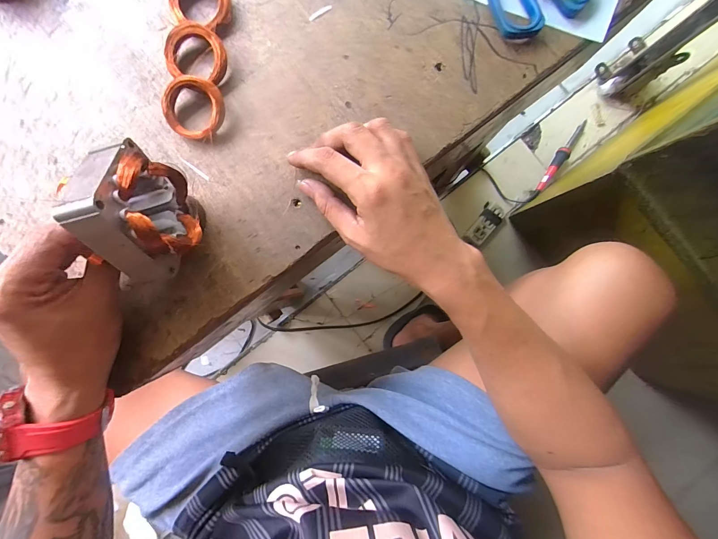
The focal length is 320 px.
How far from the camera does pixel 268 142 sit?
28.8cm

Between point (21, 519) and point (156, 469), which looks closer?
point (21, 519)

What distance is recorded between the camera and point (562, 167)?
812 mm

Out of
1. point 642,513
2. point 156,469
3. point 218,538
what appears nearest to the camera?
point 642,513

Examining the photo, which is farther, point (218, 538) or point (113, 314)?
point (218, 538)

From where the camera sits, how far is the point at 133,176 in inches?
7.79

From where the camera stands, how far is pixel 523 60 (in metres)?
0.292

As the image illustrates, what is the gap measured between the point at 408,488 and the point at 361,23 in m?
0.424

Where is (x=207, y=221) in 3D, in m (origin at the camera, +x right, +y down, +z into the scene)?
(-0.134, -0.043, 0.285)

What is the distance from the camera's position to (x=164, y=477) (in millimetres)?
393

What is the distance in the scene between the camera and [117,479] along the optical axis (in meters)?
0.395

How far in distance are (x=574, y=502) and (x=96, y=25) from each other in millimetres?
572

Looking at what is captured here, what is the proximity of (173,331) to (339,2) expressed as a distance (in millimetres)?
329

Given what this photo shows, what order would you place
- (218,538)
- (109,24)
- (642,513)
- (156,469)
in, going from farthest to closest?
(156,469)
(218,538)
(109,24)
(642,513)

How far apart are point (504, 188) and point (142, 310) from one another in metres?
0.801

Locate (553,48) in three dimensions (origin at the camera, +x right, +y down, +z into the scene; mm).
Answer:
(176, -200, 292)

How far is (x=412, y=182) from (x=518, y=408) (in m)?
0.208

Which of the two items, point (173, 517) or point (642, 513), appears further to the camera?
point (173, 517)

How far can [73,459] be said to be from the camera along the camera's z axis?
9.60 inches

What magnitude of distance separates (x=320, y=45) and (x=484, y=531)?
0.507 m

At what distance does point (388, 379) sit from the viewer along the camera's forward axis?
448 millimetres

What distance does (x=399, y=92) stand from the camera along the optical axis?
0.290 meters

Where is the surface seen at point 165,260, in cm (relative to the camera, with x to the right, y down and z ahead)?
(-13.8, -0.6, 23.0)
